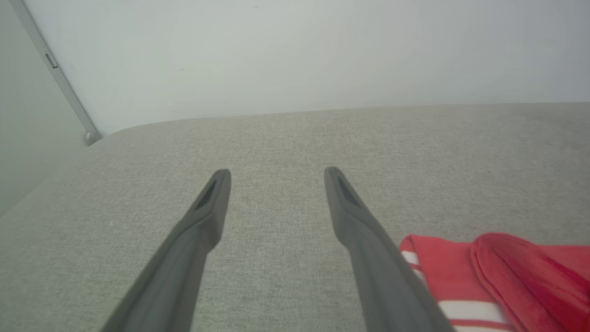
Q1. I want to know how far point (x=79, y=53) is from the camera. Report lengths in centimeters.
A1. 57.1cm

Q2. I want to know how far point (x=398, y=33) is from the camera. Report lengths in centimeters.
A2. 50.8cm

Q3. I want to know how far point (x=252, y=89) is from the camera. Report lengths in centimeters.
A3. 60.9cm

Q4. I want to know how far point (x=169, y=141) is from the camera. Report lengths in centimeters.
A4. 36.6cm

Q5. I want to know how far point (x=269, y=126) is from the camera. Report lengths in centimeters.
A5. 38.5cm

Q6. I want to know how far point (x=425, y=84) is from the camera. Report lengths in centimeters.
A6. 57.3cm

